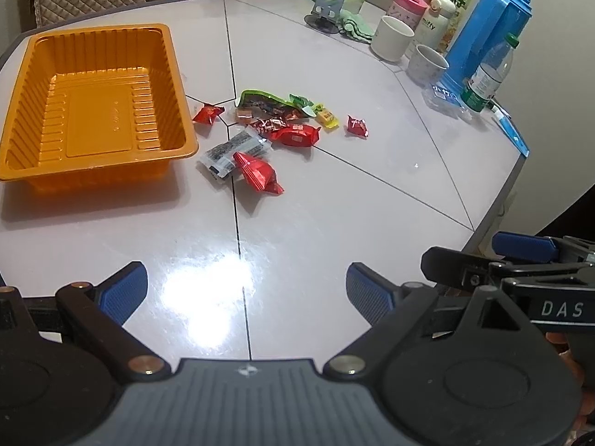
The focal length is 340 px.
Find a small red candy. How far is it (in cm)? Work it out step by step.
Location: (295, 135)
Endpoints: (269, 135), (319, 135)
Apparent size = 319 − 269 = 50 px
Physical size ≈ 6.7 cm
Distance = focal length × physical size ÷ apparent size = 340 × 6.7 ÷ 50 = 45.6 cm
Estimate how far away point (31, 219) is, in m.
0.325
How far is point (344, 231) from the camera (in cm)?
40.8
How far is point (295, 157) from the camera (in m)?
0.462
